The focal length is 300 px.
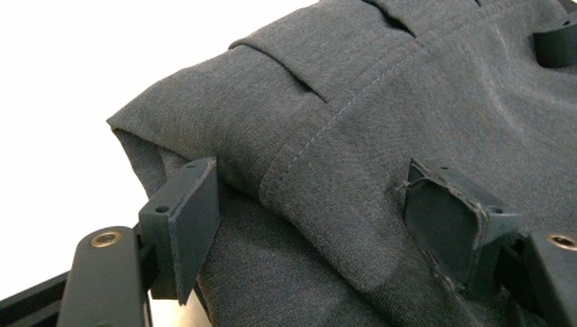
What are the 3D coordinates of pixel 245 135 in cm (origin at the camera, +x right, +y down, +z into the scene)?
(-1.5, -1.0, 10.3)

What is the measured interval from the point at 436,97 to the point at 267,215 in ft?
0.348

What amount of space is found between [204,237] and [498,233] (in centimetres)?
7.7

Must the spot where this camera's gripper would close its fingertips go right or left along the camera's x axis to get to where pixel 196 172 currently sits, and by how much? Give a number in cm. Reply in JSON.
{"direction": "left", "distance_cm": 3.8}

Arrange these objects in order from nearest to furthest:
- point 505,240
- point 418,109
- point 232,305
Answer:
point 505,240 → point 232,305 → point 418,109

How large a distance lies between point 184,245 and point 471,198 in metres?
0.073

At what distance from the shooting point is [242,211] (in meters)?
0.116

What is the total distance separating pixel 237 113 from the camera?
109 millimetres

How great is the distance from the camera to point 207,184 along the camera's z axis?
8.9 centimetres

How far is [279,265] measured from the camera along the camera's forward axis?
0.316 feet

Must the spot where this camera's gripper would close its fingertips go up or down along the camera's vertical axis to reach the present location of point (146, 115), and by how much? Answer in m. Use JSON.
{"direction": "up", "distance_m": 0.023}

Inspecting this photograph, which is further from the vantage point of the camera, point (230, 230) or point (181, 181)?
point (230, 230)

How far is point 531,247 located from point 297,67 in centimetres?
10.1

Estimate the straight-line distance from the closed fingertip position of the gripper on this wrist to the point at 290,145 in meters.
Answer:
0.019

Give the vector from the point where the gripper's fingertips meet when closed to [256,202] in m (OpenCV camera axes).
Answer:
(-0.023, 0.014, 0.007)

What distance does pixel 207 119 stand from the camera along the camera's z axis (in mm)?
114

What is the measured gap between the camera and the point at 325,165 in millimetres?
101

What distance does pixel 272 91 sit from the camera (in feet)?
0.383

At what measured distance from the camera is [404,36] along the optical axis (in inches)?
6.04

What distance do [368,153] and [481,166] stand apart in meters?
0.080

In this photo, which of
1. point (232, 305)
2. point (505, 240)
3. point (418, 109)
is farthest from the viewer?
point (418, 109)

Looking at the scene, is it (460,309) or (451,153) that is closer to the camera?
(460,309)

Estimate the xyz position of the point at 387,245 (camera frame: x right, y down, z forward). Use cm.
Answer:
(3.2, 2.7, 9.6)

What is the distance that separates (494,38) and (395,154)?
0.133 metres

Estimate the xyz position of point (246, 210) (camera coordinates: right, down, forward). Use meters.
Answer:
(-0.016, 0.018, 0.117)

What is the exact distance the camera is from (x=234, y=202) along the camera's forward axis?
120 mm

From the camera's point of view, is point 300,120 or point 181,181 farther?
point 300,120
